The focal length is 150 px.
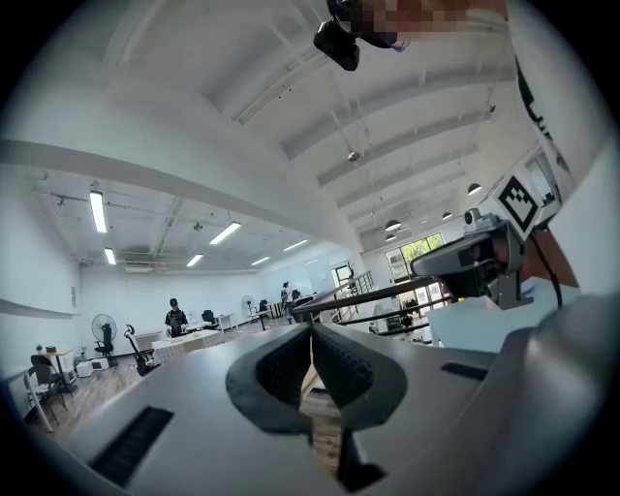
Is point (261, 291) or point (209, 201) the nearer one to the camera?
point (209, 201)

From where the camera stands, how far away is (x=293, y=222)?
2266 mm

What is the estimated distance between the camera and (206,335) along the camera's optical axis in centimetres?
221.1

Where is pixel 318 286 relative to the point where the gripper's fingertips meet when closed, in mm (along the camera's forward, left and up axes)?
(6130, -369, -1552)

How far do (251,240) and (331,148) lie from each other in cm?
485.6

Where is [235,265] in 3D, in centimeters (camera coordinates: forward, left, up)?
(697.3, 375.0, -84.1)

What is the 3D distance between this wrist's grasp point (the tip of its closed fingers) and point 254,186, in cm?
182.5

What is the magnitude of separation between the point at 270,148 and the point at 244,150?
798mm

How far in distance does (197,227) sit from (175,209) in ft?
3.08

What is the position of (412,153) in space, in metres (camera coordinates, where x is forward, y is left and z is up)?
(3.405, -3.090, 2.896)

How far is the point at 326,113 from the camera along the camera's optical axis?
2084 mm

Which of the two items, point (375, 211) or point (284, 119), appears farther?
point (375, 211)

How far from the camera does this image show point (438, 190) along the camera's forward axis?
17.113 feet

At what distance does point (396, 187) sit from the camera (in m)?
4.88

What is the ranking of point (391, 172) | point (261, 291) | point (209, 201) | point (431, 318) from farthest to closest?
point (261, 291) > point (391, 172) > point (209, 201) > point (431, 318)

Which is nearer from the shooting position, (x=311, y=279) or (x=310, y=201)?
(x=310, y=201)

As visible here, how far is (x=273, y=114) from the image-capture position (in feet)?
6.19

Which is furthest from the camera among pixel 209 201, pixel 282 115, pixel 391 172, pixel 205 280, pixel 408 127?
pixel 205 280

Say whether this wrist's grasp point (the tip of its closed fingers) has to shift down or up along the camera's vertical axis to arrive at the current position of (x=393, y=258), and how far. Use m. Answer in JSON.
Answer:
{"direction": "down", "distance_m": 0.352}

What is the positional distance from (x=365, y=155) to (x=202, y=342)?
5.51m

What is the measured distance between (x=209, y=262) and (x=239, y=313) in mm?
2989

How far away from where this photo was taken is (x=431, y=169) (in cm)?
387.1

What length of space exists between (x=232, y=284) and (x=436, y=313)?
312.14 inches

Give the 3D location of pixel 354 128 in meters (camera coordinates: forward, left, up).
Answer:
(2.498, -0.938, 2.561)

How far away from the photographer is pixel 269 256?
7343 mm

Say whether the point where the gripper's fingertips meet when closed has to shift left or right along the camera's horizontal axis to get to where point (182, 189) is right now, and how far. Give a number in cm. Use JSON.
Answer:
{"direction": "left", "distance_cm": 107.5}

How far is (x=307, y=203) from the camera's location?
287.7 cm
